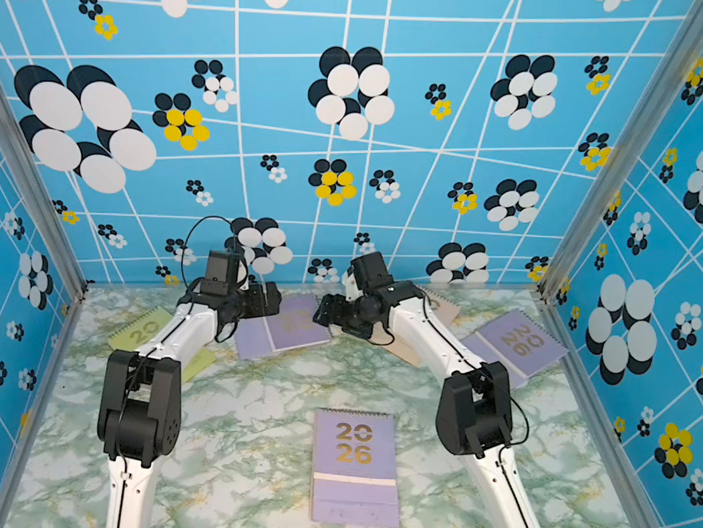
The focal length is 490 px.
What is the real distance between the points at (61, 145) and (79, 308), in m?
0.41
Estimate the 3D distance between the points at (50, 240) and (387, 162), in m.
0.76
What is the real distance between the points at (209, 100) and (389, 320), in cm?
52.6
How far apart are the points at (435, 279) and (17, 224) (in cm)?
96.9
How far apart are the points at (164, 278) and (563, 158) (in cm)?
93.7
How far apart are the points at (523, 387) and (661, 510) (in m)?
0.32
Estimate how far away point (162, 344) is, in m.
0.67
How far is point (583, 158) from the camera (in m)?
0.99
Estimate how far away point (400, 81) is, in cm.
89.0
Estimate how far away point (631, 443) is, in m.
0.98
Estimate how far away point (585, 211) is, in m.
1.07
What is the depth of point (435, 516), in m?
0.88
